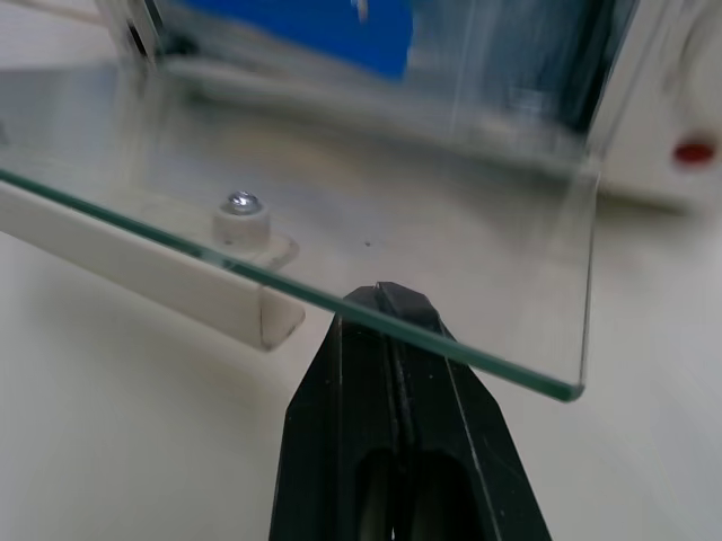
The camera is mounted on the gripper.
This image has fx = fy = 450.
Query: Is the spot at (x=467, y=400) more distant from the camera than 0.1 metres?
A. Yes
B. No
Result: B.
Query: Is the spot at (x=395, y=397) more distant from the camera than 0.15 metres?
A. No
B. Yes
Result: A.
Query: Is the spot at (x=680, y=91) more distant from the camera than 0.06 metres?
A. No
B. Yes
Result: B.
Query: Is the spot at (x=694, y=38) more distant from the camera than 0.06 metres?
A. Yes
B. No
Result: A.
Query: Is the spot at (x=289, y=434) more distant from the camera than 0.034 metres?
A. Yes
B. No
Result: A.
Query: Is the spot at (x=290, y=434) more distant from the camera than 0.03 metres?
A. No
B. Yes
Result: B.
